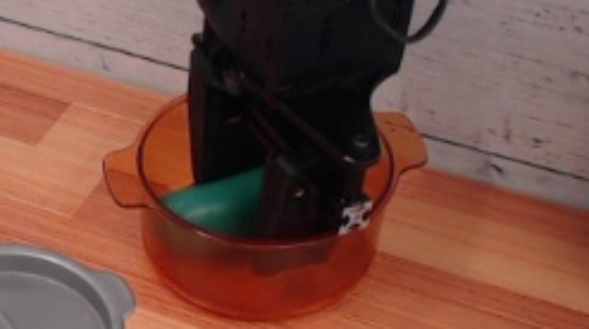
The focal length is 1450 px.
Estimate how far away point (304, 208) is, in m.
0.446
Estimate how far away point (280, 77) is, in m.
0.435
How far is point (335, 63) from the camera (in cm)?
44.0
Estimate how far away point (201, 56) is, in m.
0.479
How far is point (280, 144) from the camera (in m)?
0.457
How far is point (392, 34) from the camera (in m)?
0.442
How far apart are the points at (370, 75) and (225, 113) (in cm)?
5.7
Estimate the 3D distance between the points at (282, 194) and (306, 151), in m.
0.015
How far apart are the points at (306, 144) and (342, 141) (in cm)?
1.9
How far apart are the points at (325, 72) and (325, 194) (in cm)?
3.7
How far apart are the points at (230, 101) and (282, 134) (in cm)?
3.6
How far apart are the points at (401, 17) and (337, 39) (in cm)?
2.2
